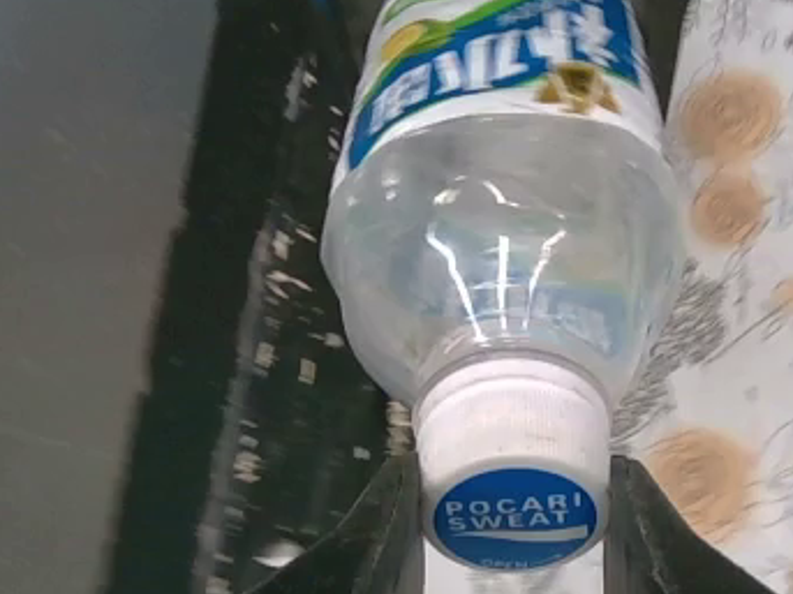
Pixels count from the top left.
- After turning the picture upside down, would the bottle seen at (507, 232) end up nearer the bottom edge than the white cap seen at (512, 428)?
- Yes.
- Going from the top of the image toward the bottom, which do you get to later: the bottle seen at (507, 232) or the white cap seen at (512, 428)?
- The white cap.
